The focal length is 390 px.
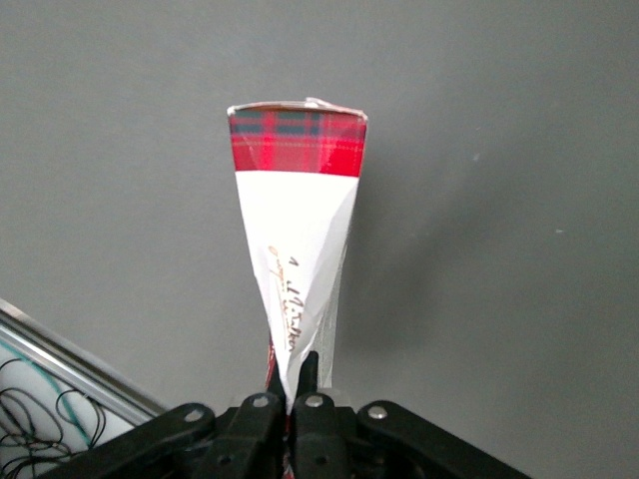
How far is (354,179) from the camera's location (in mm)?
133

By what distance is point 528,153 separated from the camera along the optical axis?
358 mm

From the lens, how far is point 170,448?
97mm

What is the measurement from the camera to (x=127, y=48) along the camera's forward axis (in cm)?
31.9

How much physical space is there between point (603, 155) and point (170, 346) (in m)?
0.456

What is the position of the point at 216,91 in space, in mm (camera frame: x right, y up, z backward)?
(-91, 132, -331)

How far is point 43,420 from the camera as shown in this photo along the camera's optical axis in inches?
45.61

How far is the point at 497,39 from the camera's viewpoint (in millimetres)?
332

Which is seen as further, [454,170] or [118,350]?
[118,350]

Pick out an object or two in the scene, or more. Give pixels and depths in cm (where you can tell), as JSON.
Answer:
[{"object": "table edge rail", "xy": [71, 371]}, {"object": "red cookie box", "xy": [296, 248], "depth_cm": 13.1}]

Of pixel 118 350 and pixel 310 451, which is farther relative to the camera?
pixel 118 350

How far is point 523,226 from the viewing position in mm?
375

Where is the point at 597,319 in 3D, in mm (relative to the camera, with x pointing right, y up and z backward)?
(289, -79, -405)

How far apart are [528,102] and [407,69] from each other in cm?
11.4

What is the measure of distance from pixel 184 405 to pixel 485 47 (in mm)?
359

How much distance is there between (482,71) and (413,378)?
30.7cm

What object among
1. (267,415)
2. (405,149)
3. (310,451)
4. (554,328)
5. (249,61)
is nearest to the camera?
(310,451)

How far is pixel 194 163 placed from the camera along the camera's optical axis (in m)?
0.344
